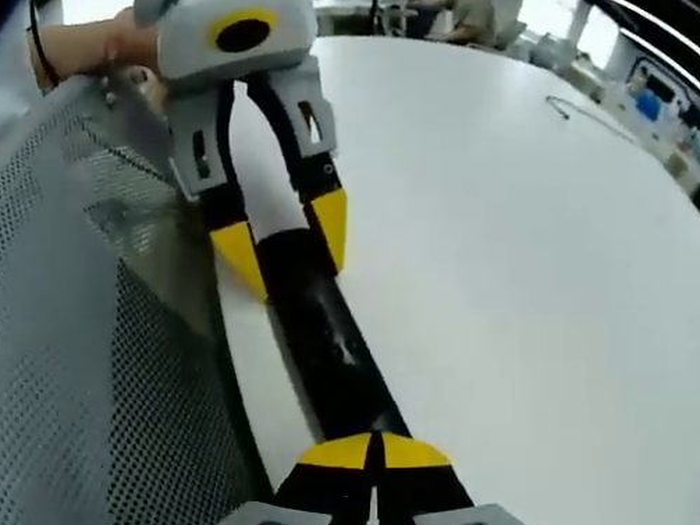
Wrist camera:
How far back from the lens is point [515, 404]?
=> About 134 millimeters.
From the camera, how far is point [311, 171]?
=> About 152 millimeters.
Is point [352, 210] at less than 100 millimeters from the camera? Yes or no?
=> No.
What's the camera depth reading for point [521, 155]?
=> About 289 millimeters.
